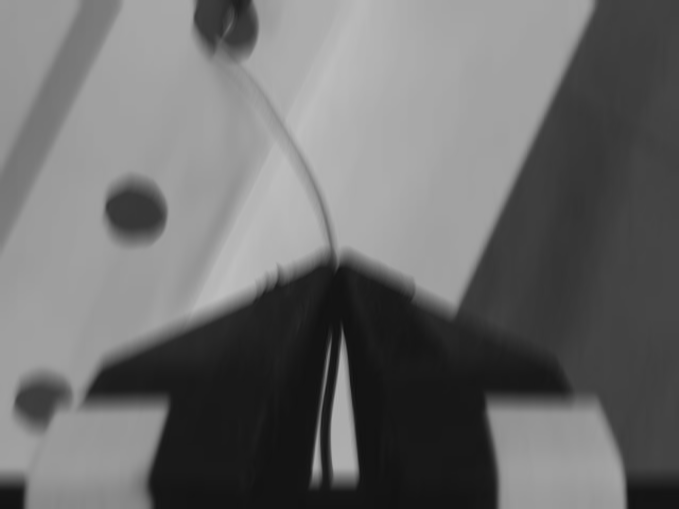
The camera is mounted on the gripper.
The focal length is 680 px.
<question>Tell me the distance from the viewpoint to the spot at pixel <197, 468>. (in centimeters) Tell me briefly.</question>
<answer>Around 6.2 centimetres.</answer>
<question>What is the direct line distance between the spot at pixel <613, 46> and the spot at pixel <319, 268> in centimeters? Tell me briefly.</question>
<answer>approx 16.2 centimetres</answer>
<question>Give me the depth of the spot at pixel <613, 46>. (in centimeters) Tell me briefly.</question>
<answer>About 24.3 centimetres.</answer>
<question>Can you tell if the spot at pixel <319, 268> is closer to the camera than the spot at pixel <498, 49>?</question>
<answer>Yes</answer>
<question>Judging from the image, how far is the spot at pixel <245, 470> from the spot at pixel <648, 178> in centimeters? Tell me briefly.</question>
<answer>Somewhere around 23.5 centimetres.</answer>
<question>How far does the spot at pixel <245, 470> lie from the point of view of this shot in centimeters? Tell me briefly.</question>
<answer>Estimated at 6.2 centimetres.</answer>
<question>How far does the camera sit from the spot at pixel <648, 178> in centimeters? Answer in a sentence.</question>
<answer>The spot at pixel <648, 178> sits about 25.2 centimetres away.</answer>
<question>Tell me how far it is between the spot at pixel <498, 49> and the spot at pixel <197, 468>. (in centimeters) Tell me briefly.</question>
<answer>About 20.3 centimetres.</answer>
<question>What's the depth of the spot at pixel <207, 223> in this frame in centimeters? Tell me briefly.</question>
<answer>Looks like 19.3 centimetres.</answer>
